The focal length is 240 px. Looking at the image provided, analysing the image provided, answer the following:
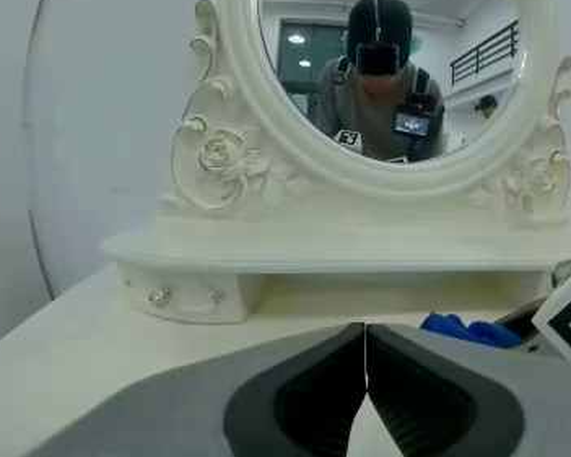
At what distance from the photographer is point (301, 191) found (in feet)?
1.144

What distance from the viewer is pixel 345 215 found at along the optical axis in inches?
13.70

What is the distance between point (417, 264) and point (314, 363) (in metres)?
0.205

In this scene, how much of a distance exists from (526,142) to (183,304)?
0.536 m

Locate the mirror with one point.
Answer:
(389, 38)

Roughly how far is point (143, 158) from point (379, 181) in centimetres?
37.6

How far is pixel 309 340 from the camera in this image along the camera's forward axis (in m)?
0.092

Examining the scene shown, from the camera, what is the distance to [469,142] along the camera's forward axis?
282 mm

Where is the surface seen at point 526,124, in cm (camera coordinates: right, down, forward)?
(34.7, -15.5, 22.9)

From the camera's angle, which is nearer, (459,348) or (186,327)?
(459,348)

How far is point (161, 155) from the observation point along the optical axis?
38.3cm

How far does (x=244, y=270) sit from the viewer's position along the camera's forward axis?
0.260 m

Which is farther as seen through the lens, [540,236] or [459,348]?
[540,236]

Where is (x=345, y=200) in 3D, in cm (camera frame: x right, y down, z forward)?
(8.3, -3.9, 33.9)

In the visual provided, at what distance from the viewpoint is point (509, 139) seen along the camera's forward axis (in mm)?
243

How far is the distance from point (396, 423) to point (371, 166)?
28.8cm

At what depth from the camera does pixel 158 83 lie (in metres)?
0.351

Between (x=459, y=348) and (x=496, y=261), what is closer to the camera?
(x=459, y=348)
